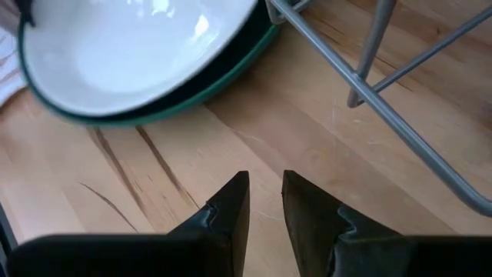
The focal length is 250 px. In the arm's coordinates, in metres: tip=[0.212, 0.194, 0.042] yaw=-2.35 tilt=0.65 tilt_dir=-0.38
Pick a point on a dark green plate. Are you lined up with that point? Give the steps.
Dark green plate: pixel (216, 77)
Going straight down, the gripper lands at: (286, 185)
Gap right in the image: about -0.040 m
Gap up in the image: about 0.069 m
Image right, in the arm's axes = (cos(yaw), sin(yaw)) = (cos(-2.35), sin(-2.35)) = (-0.703, -0.711)
Image up, in the arm's axes = (-sin(yaw), cos(yaw)) = (0.711, -0.703)
Move = gap right * image right + gap up * image up = -0.040 * (-0.703, -0.711) + 0.069 * (0.711, -0.703) = (0.077, -0.020) m
New position = tip + move = (0.212, 0.194) + (0.077, -0.020) = (0.289, 0.174) m
Distance to move = sqrt(0.077^2 + (-0.020)^2) = 0.080 m
Lined up (within 0.02 m)? 0.080 >= 0.02, so no
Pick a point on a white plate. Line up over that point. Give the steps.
White plate: pixel (115, 50)
Going straight down, the gripper lands at: (286, 185)
Gap right in the image: about -0.152 m
Gap up in the image: about 0.123 m
Image right, in the arm's axes = (cos(yaw), sin(yaw)) = (cos(-2.35), sin(-2.35)) = (-0.703, -0.711)
Image up, in the arm's axes = (-sin(yaw), cos(yaw)) = (0.711, -0.703)
Move = gap right * image right + gap up * image up = -0.152 * (-0.703, -0.711) + 0.123 * (0.711, -0.703) = (0.194, 0.022) m
New position = tip + move = (0.212, 0.194) + (0.194, 0.022) = (0.406, 0.216) m
Distance to move = sqrt(0.194^2 + 0.022^2) = 0.195 m
Lined up before the move (within 0.02 m)? 0.195 >= 0.02, so no
